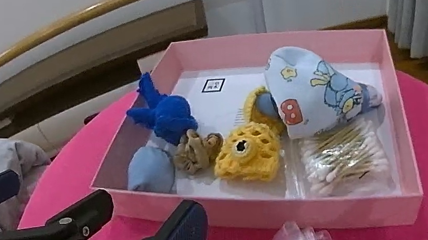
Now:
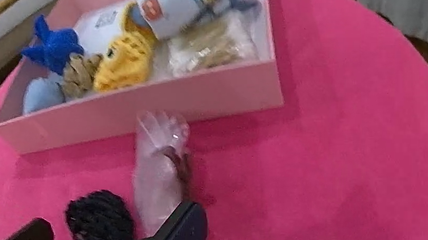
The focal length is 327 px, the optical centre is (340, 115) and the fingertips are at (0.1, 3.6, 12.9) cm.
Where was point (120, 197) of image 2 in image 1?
out of view
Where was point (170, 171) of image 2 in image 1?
out of view
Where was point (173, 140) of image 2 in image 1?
out of view
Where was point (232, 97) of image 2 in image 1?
[371, 217]
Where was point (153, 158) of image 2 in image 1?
out of view
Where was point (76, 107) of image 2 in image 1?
[208, 201]
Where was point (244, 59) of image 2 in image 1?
[381, 178]
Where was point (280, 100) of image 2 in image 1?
[412, 221]
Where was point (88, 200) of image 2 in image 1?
out of view
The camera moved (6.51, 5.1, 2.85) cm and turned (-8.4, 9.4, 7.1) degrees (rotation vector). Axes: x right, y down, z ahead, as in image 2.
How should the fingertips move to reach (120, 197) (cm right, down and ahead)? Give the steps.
Match in image 1: out of view, so can't triangulate
Depth by eye ≈ 18.0 cm
Right of the camera ≈ -14.9 cm
Down from the camera ≈ 5.6 cm
From the fingertips = (right, down, depth) - fingertips = (-14.9, 5.6, 18.0) - (0.1, 3.6, 12.9) = (-15.0, 2.0, 5.1) cm
If I closed now, would that point be between the fingertips? no
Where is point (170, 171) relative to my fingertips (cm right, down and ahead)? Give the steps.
Match in image 1: out of view, so can't triangulate
Depth by eye ≈ 16.9 cm
Right of the camera ≈ -9.8 cm
Down from the camera ≈ 3.3 cm
From the fingertips = (right, down, depth) - fingertips = (-9.8, 3.3, 16.9) - (0.1, 3.6, 12.9) = (-9.9, -0.3, 4.0) cm
If I closed now, would that point be between the fingertips? no
